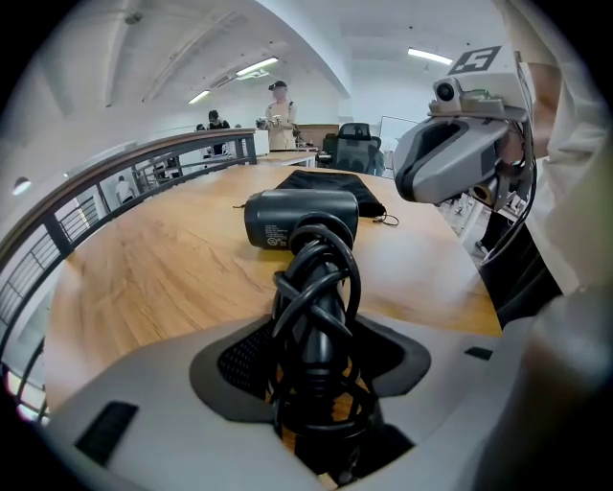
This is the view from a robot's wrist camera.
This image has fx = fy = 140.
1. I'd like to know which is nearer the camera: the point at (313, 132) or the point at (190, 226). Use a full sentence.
Between the point at (190, 226) and the point at (313, 132), the nearer to the camera turns out to be the point at (190, 226).
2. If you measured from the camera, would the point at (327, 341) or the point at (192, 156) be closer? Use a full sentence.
In the comparison between the point at (327, 341) and the point at (192, 156), the closer to the camera is the point at (327, 341).
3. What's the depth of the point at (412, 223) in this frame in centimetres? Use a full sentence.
Seen from the camera, the point at (412, 223) lies at a depth of 24.2 centimeters.
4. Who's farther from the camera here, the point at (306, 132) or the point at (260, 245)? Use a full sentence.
From the camera's viewpoint, the farther of the point at (306, 132) and the point at (260, 245) is the point at (306, 132).
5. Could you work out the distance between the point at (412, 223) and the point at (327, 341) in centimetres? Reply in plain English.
Straight-line distance, the point at (412, 223) to the point at (327, 341): 26.8 centimeters.
